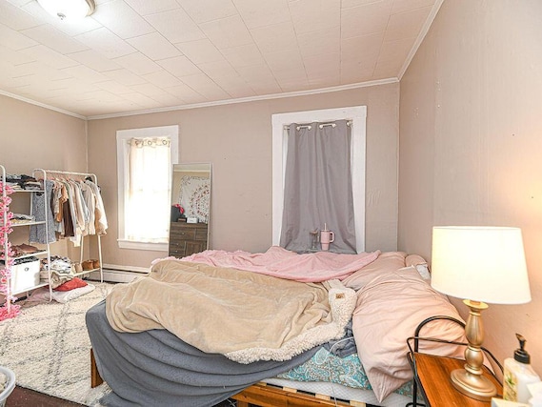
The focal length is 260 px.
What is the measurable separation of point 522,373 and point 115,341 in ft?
6.04

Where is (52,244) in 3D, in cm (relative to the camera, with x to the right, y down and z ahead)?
(-310, 58, 365)

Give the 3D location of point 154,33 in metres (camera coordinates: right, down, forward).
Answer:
(-0.88, -1.28, 1.96)

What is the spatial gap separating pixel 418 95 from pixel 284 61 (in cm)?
119

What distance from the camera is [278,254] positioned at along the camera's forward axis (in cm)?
276

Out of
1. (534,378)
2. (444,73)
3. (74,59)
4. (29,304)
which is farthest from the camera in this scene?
(29,304)

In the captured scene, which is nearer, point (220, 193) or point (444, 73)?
point (444, 73)

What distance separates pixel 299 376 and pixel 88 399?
4.46 ft

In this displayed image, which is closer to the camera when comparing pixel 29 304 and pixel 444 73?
pixel 444 73

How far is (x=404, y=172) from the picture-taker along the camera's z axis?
260 cm

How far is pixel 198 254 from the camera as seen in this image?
276 cm

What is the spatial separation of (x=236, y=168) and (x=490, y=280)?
9.64ft

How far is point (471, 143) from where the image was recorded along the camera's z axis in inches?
49.8

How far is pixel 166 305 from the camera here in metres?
1.58

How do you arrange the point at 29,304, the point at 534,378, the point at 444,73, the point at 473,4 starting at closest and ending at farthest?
the point at 534,378, the point at 473,4, the point at 444,73, the point at 29,304

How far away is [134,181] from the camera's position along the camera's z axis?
386 cm

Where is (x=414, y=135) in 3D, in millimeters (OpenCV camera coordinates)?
(1211, -571, 2223)

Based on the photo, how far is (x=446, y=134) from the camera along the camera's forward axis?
1557 millimetres

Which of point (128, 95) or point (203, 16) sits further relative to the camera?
point (128, 95)

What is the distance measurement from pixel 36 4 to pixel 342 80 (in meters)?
2.56

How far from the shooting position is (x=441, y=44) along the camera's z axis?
1.64m

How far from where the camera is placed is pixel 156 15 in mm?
1762

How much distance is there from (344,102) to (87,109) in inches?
139
